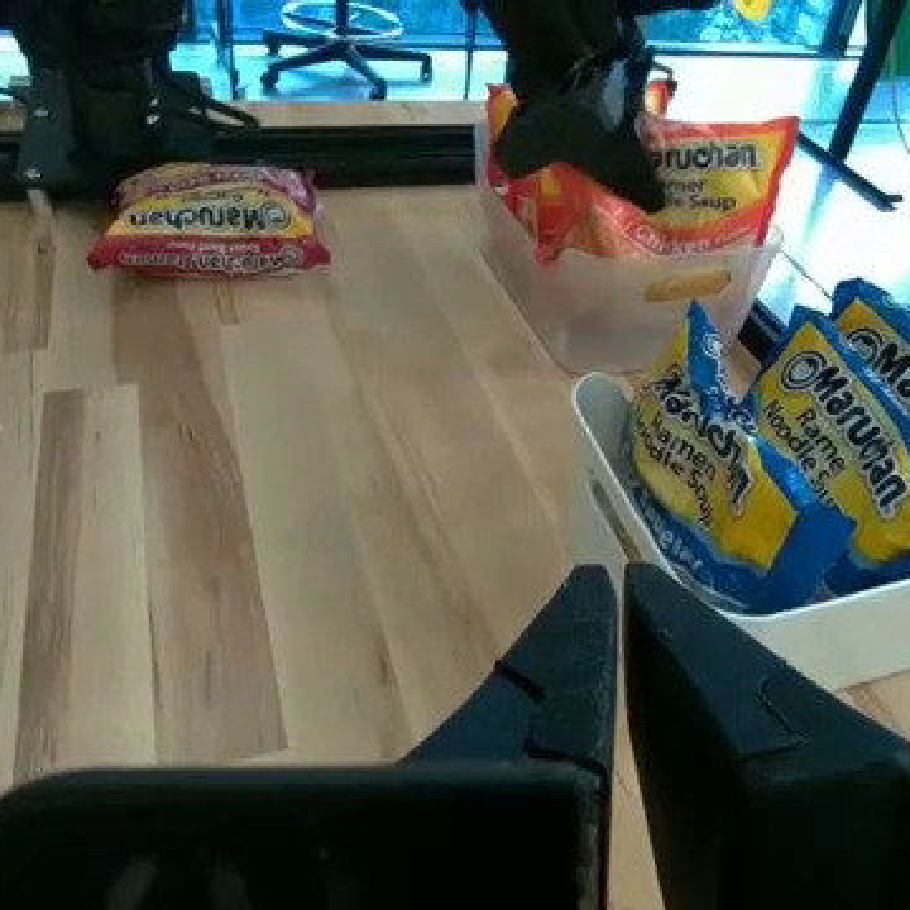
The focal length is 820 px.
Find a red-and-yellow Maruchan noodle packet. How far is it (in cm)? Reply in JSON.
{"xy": [213, 218], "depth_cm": 49.9}
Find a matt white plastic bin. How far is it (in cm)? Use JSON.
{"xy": [875, 633], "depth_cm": 30.7}
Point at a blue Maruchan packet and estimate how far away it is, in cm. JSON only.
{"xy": [746, 532], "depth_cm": 27.5}
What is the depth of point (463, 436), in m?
0.436
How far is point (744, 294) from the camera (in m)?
0.491
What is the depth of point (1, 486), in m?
0.367
